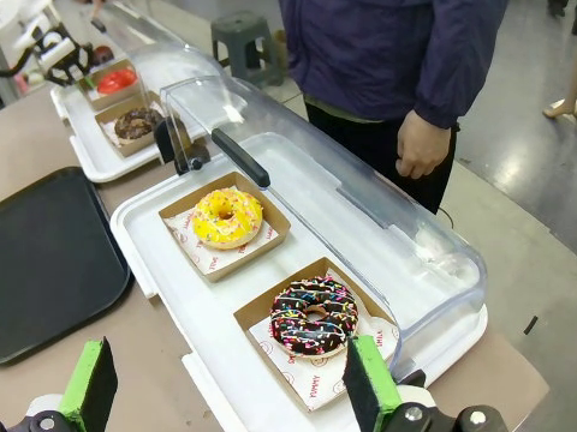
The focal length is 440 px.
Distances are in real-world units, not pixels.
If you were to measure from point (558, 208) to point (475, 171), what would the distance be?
408 mm

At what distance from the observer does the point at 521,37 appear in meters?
2.698

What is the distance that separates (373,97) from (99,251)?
48.1cm

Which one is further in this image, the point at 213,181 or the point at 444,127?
the point at 213,181

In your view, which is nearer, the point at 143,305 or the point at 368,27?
the point at 143,305

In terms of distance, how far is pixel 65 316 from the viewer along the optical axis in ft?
1.689

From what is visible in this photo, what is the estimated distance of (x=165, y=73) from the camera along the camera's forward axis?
0.585 m

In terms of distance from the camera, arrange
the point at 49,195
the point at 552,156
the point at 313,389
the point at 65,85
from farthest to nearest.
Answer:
the point at 552,156 → the point at 65,85 → the point at 49,195 → the point at 313,389

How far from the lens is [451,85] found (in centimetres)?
51.1

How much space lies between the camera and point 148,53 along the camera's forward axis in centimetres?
61.2

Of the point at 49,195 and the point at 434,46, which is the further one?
the point at 49,195

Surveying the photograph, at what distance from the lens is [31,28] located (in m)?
0.720

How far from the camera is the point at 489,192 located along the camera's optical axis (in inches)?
65.84

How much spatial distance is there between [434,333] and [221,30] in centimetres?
241.9

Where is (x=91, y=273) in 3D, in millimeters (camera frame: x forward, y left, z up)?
(563, 274, -81)

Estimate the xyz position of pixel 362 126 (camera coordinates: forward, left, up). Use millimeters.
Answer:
(772, -135, 161)

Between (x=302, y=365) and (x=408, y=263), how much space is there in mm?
176

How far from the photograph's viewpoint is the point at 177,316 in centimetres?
49.3

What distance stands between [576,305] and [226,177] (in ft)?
4.355

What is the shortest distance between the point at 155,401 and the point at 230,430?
10.4cm

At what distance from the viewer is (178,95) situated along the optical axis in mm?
517

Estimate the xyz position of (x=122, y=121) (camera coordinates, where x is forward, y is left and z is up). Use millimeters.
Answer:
(757, 308, 176)

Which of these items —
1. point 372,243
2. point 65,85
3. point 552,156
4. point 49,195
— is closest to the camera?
point 372,243
